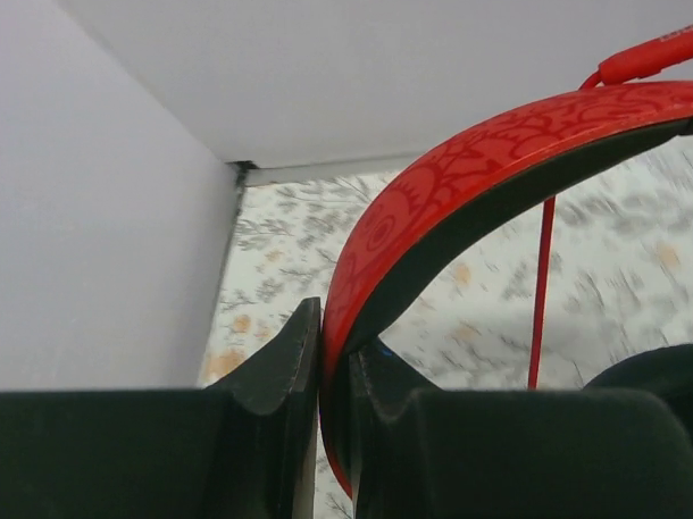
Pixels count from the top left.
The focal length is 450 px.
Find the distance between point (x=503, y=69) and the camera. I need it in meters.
0.338 m.
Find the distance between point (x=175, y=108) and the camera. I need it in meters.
0.424 m.
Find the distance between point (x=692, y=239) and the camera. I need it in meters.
0.307 m.
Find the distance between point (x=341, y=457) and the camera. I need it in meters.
0.113 m.
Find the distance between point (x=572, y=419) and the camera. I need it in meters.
0.032 m.
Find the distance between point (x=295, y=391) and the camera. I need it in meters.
0.078 m.
